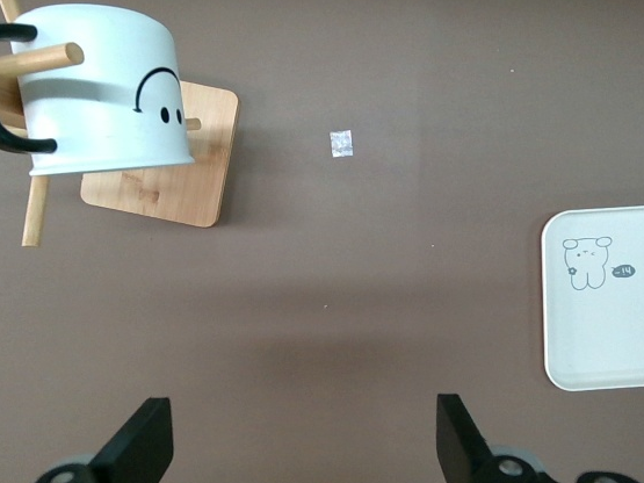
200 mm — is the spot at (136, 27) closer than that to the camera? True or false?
false
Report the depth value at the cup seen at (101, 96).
about 243 mm
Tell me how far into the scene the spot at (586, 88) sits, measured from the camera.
about 512 mm
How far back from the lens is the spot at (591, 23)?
about 506 mm
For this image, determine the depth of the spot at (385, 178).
about 527 mm
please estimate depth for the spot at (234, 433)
about 558 mm
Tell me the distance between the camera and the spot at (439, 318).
about 540 mm
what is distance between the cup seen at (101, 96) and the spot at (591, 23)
about 535 mm
